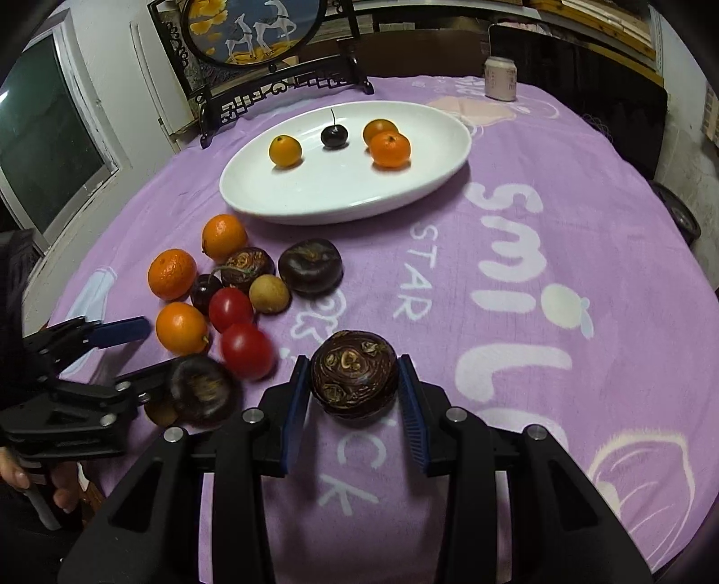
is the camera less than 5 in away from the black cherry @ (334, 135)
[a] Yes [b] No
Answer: [b] No
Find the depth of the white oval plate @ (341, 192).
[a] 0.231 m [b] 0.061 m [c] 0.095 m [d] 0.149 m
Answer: [a] 0.231 m
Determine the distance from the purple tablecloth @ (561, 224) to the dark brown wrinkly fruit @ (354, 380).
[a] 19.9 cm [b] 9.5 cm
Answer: [a] 19.9 cm
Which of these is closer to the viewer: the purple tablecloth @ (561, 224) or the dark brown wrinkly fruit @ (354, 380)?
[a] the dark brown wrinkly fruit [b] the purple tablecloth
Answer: [a] the dark brown wrinkly fruit
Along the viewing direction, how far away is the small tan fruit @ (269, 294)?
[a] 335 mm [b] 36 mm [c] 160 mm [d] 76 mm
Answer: [c] 160 mm
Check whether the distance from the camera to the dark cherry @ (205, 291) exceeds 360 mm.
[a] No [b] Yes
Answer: [a] No
